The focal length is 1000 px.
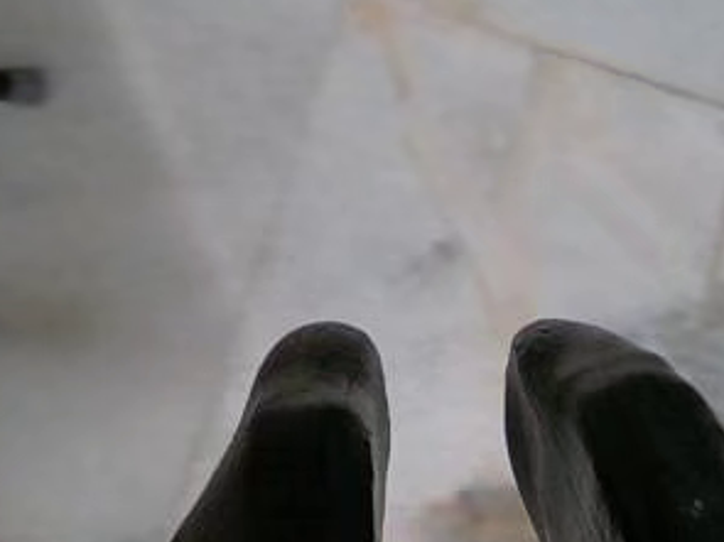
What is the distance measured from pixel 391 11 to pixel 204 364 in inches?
12.34

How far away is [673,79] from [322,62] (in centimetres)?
29.2

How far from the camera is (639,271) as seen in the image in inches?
30.71

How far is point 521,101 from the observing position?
0.786 meters

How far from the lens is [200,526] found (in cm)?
8.2

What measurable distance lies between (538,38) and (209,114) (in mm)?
273

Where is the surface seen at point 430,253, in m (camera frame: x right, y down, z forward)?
(0.049, -0.013, 0.751)

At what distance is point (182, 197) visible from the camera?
0.730 meters

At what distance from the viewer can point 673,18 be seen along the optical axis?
83.4 cm

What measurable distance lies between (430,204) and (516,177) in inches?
2.87

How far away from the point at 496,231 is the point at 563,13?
0.644 feet

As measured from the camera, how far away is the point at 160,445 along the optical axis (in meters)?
0.694

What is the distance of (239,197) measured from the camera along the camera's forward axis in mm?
736

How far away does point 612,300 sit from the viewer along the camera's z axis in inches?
30.36

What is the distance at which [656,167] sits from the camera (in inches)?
31.47

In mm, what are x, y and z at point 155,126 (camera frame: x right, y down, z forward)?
(-157, -109, 740)

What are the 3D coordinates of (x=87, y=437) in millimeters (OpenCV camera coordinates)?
(-195, 117, 686)

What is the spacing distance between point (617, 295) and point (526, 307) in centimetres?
7.5
